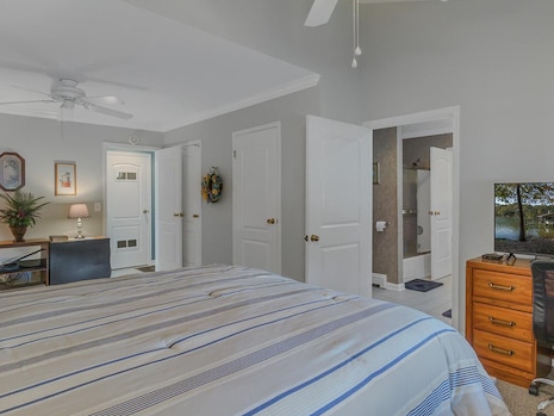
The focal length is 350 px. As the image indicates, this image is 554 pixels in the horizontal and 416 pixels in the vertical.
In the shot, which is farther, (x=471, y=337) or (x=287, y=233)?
(x=287, y=233)

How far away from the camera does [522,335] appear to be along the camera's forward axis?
2327mm

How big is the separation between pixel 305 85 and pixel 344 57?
54cm

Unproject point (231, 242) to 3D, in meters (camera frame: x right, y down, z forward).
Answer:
(-0.54, 0.41, 4.27)

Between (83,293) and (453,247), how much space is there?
9.12 feet

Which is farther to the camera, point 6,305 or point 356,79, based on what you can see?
point 356,79

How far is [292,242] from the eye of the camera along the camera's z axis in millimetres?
3493

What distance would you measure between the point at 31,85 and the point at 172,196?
2.17m

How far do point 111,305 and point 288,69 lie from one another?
249 centimetres

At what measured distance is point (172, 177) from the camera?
5.20m

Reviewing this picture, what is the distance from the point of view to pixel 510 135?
2.72 metres

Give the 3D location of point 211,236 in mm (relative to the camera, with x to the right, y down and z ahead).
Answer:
(-840, 366, 4619)

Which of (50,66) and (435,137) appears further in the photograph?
(435,137)

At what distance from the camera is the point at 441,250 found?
5.07 m

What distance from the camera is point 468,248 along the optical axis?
2.94 metres

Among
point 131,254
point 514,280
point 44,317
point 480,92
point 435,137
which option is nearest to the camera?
point 44,317

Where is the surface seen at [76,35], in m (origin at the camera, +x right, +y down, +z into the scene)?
(-1.39, -1.21, 2.50)

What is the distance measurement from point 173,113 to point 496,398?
4540 mm

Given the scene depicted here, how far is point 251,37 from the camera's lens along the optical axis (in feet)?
9.02

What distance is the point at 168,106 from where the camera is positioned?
4.40 m

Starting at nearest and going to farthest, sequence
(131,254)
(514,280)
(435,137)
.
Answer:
(514,280), (435,137), (131,254)

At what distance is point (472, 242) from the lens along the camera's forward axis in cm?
292

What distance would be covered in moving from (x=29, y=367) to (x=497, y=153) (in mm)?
3166
